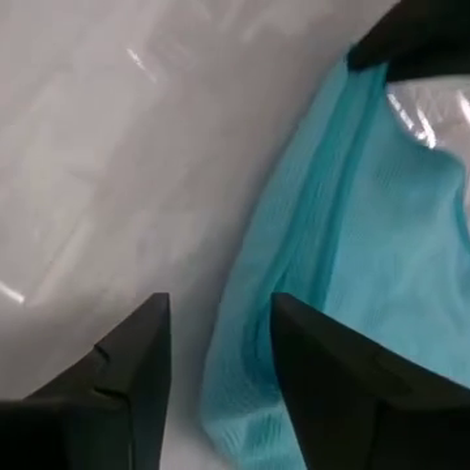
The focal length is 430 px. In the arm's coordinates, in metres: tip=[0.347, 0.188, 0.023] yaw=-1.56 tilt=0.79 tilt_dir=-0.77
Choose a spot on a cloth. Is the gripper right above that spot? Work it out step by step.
Cloth: at (358, 243)
Spot straight below the gripper: (150, 309)
Offset right in the picture ~ 0.111 m
Offset up in the picture ~ 0.031 m
Picture right, in the arm's axes = (cos(yaw), sin(yaw)) = (cos(-1.56), sin(-1.56)) = (0.011, -1.000)
Picture up, in the arm's axes = (-sin(yaw), cos(yaw)) = (1.000, 0.011)
Move = offset right * picture right + offset up * picture up = 0.111 * (0.011, -1.000) + 0.031 * (1.000, 0.011) = (0.032, -0.111) m
New position = tip + move = (0.347, 0.188) + (0.032, -0.111) = (0.379, 0.077) m
Length of the move = sqrt(0.032**2 + (-0.111)**2) = 0.116 m
Lined up (within 0.02 m)? 0.116 >= 0.02, so no
